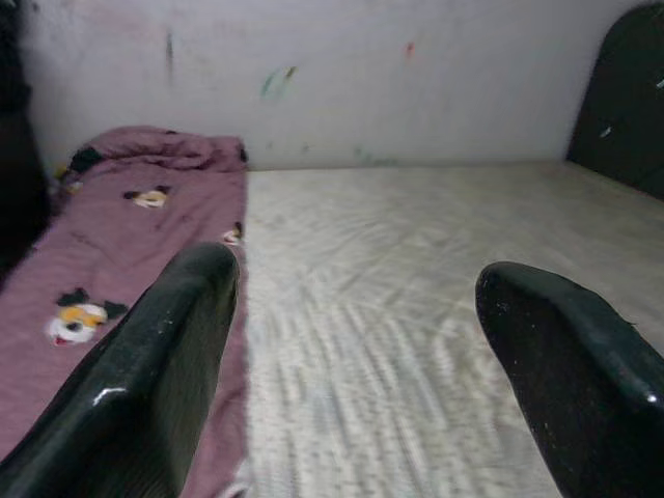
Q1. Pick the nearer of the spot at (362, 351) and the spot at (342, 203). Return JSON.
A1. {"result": "spot at (362, 351)"}

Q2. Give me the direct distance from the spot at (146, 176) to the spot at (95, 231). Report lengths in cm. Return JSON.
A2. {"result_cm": 30}

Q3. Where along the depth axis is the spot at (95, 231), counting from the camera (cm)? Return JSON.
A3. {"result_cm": 91}

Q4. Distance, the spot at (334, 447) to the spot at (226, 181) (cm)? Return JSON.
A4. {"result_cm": 85}

